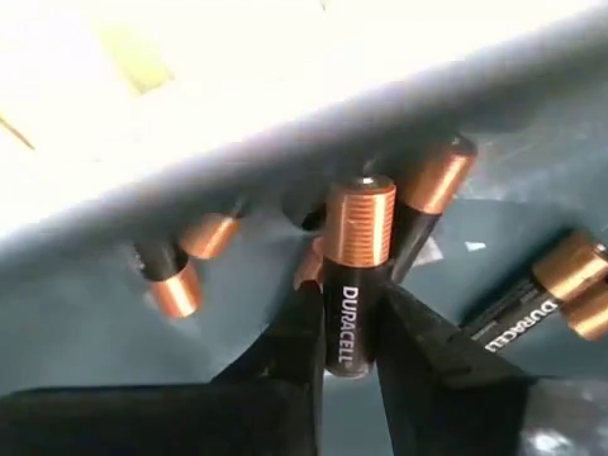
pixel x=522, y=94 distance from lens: 9.2 cm
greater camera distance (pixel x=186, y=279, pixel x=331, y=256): pixel x=186, y=279
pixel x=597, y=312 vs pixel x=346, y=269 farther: pixel x=597, y=312
